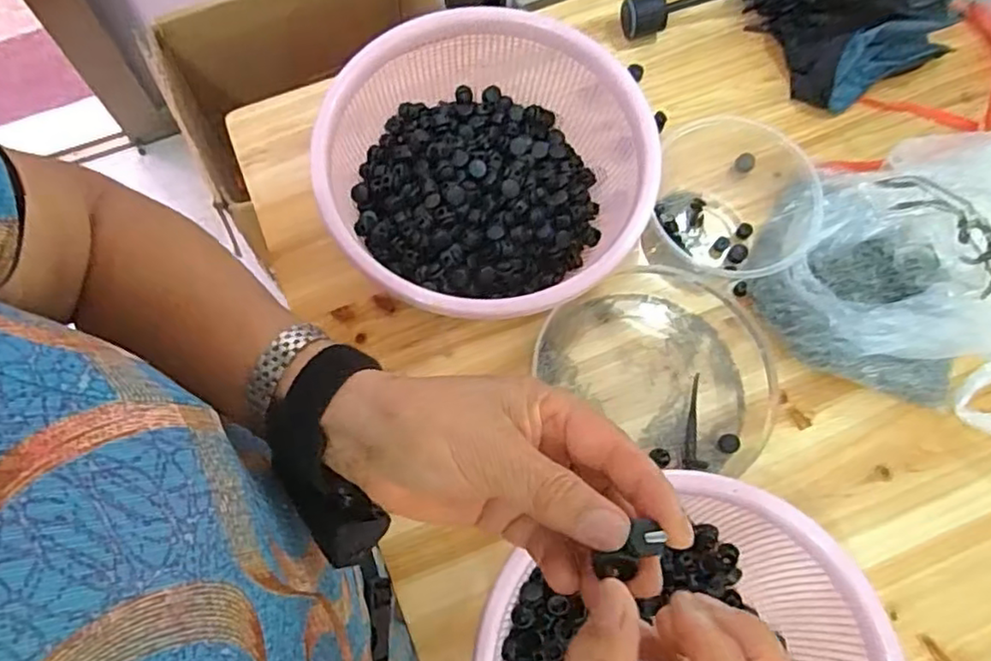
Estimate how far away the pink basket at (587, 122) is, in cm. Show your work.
Endpoints: (308, 161), (661, 161)
Physical size ≈ 31.7 cm
Apparent size = 661 - 308 = 353 px
Focal length ≈ 650 px
Distance from the camera = focal length × physical size / apparent size = 650 × 31.7 / 353 = 58.4 cm
